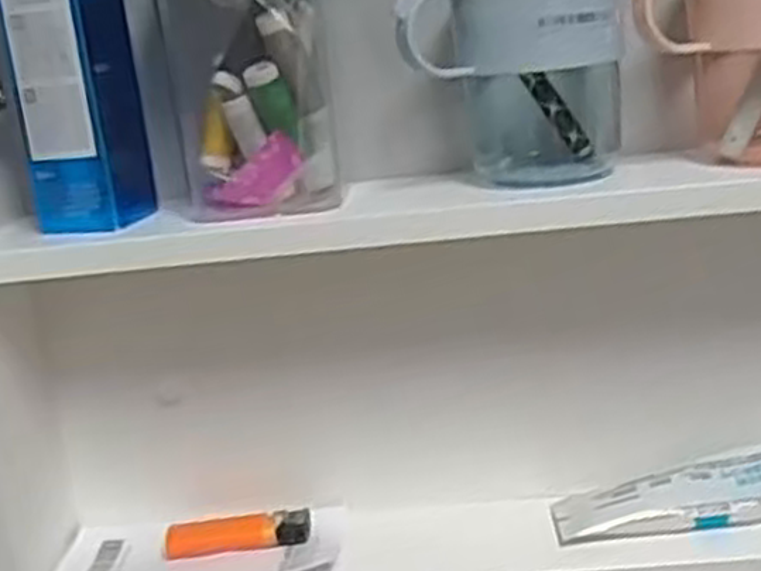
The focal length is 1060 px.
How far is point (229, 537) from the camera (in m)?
0.589
